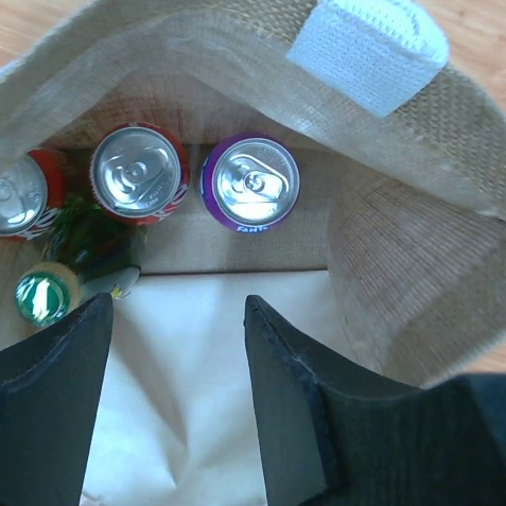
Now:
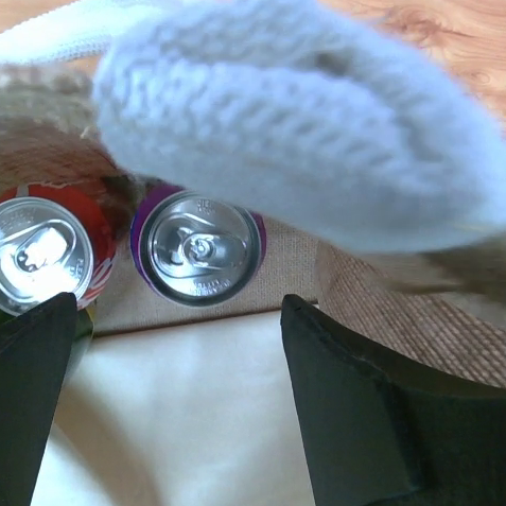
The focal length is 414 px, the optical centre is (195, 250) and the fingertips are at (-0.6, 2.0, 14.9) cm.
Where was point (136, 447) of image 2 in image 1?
[166, 366]
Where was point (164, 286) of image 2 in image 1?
[226, 208]
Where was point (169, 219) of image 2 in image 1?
[235, 157]
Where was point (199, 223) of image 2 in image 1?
[256, 164]
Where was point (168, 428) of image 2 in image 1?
[191, 355]
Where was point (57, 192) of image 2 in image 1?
[157, 130]
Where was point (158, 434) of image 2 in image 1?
[183, 359]
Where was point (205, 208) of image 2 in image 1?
[262, 154]
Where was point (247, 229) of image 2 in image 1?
[290, 175]
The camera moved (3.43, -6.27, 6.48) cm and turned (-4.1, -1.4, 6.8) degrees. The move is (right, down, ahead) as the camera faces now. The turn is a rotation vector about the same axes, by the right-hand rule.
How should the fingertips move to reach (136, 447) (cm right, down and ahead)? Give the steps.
Match in image 1: (166, 366)
Lens distortion: small
With the camera's turn undone = (166, 366) rotated by (4.1, 1.4, -6.8) degrees = (188, 337)
Disparity in y = 337 − 447 = -110 px
Pixels from centre = 337 − 250 = 87 px
Depth = (focal length × move down − pixels from centre × move ahead) ÷ disparity = (414 × (-6.27) − 87 × 6.48) ÷ (-110) = (-2595.78 − 563.76) ÷ (-110) = -3159.54 ÷ (-110) = 28.7 cm
Right of the camera = (x − centre x) × depth ÷ focal length = (136 − 195) × 28.7 ÷ 414 = -4.1 cm
Down from the camera = (y − centre y) × depth ÷ focal length = (447 − 250) × 28.7 ÷ 414 = 13.7 cm
Offset = (right, down, depth) − fingertips = (-4.1, 13.7, 28.7) − (-0.6, 2.0, 14.9) = (-3.5, 11.7, 13.8) cm
Is that point where the fingertips would close? no
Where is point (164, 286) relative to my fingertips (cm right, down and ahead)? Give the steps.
Match in image 1: (226, 208)
Lens distortion: small
With the camera's turn undone = (226, 208) rotated by (4.1, 1.4, -6.8) degrees = (230, 174)
Disparity in y = 174 − 286 = -112 px
Pixels from centre = 174 − 250 = -76 px
Depth = (focal length × move down − pixels from centre × move ahead) ÷ disparity = (414 × (-6.27) − (-76) × 6.48) ÷ (-112) = (-2595.78 − (-492.48)) ÷ (-112) = -2103.3 ÷ (-112) = 18.8 cm
Right of the camera = (x − centre x) × depth ÷ focal length = (164 − 195) × 18.8 ÷ 414 = -1.4 cm
Down from the camera = (y − centre y) × depth ÷ focal length = (286 − 250) × 18.8 ÷ 414 = 1.6 cm
Offset = (right, down, depth) − fingertips = (-1.4, 1.6, 18.8) − (-0.6, 2.0, 14.9) = (-0.8, -0.4, 3.9) cm
Is that point where the fingertips would close? no
